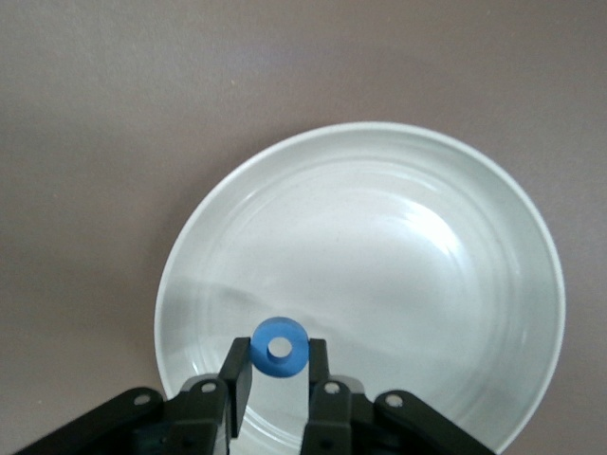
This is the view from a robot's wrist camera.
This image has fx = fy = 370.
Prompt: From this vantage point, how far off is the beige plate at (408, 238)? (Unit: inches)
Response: Approximately 7.5 in.

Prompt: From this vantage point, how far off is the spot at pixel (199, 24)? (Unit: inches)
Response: Approximately 6.8 in.

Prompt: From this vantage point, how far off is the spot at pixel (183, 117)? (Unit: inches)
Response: Approximately 7.0 in.

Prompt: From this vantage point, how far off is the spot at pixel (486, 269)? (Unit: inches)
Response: Approximately 7.5 in.

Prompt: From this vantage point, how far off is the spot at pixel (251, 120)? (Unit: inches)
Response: Approximately 7.1 in.

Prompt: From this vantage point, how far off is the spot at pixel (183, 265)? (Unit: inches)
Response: Approximately 6.6 in.

